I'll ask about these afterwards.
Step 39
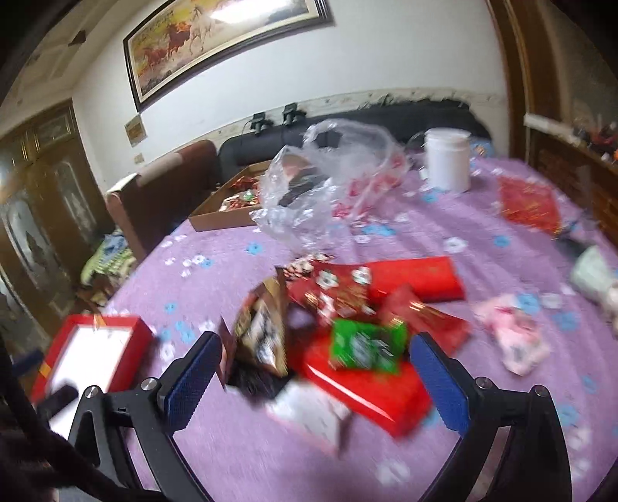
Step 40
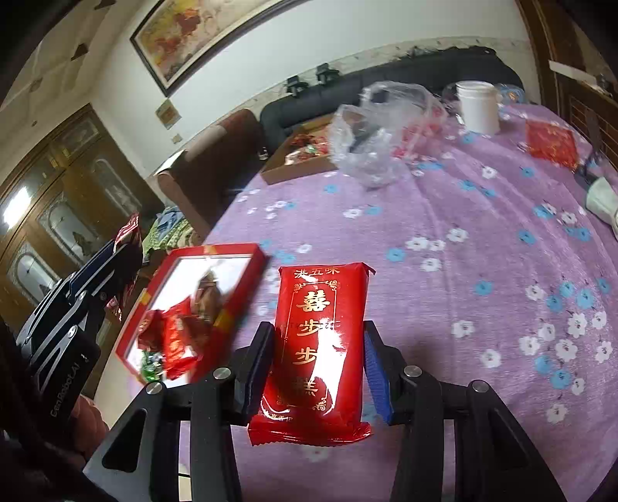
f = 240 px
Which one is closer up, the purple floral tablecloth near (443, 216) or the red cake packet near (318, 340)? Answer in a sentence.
It looks like the red cake packet is nearer.

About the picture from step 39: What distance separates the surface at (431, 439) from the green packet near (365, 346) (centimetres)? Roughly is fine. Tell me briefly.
About 9 centimeters.

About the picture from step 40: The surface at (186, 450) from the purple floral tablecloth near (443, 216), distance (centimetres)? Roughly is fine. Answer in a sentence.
It comes to 43 centimeters.

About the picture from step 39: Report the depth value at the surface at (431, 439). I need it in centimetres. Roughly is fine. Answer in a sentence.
The depth is 11 centimeters.

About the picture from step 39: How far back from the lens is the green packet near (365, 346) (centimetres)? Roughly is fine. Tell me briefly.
About 16 centimeters.

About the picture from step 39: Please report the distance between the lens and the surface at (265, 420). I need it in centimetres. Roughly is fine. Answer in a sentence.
The depth is 15 centimeters.

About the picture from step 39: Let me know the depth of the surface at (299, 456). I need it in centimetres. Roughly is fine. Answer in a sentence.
I'd estimate 13 centimeters.

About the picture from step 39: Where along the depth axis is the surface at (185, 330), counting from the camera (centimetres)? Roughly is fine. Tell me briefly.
Close to 24 centimeters.

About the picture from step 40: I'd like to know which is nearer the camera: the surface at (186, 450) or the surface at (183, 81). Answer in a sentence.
The surface at (186, 450) is nearer the lens.

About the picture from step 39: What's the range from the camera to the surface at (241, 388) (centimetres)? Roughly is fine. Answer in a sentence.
It's roughly 17 centimeters from the lens.

